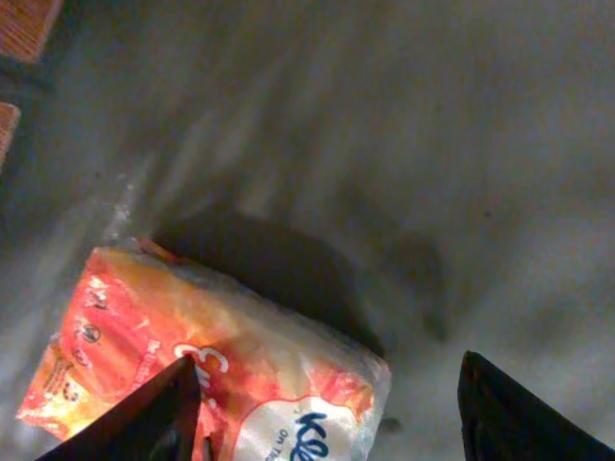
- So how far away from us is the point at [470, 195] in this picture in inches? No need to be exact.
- roughly 4 inches
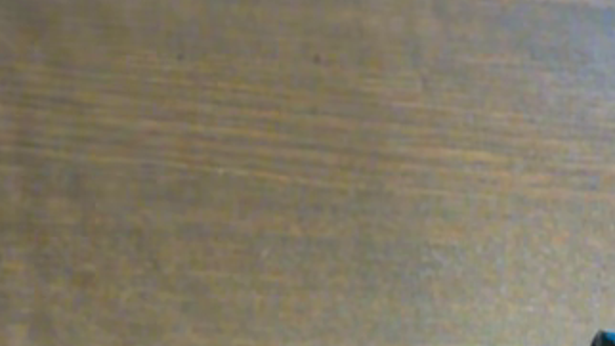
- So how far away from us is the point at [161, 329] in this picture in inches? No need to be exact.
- roughly 11 inches
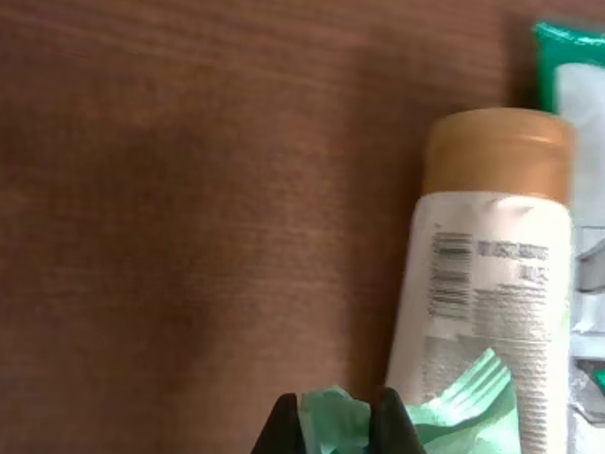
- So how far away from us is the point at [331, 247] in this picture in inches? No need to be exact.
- roughly 7 inches
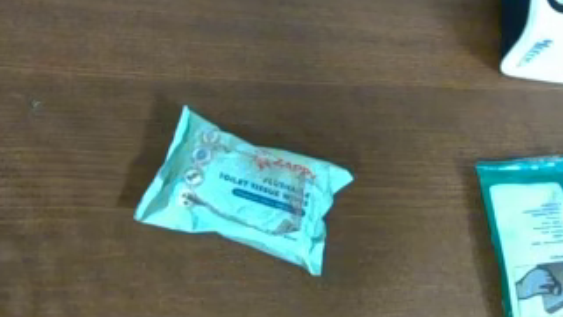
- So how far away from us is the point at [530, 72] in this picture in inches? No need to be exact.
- roughly 18 inches
